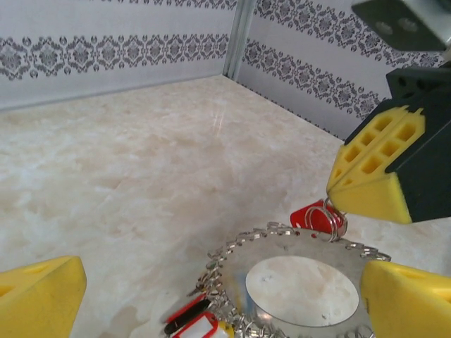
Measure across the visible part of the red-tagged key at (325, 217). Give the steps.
Actual span ≈ 3.2 cm
Endpoints: (299, 209), (346, 224)
Span in the image = √((346 - 299)² + (224 - 209)²) = 49 px
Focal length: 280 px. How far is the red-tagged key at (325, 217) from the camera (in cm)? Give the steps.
Distance = focal length · actual span / span in the image = 280 · 3.2 / 49 = 18.3 cm
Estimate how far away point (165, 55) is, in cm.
69.3
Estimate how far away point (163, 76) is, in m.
0.724
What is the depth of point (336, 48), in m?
0.664
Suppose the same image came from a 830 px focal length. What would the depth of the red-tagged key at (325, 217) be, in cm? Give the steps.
Distance = focal length · actual span / span in the image = 830 · 3.2 / 49 = 54.2 cm
